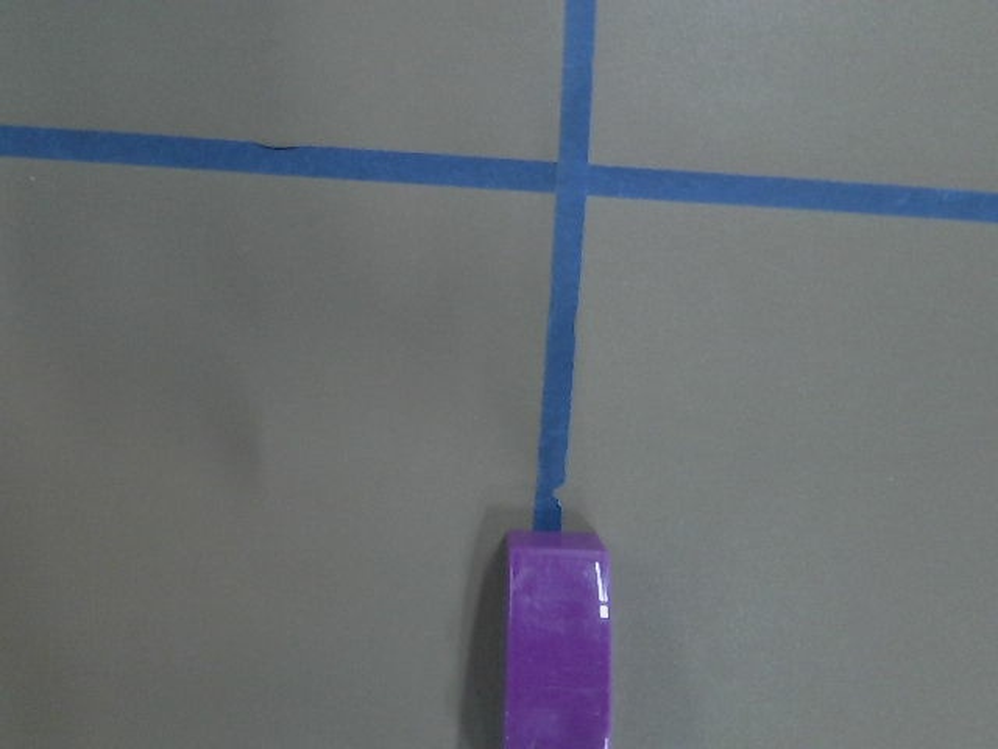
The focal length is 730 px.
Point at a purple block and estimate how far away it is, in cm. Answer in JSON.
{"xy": [559, 570], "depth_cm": 22.0}
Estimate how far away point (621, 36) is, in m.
0.23
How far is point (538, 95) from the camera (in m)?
0.24
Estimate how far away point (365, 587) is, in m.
0.24
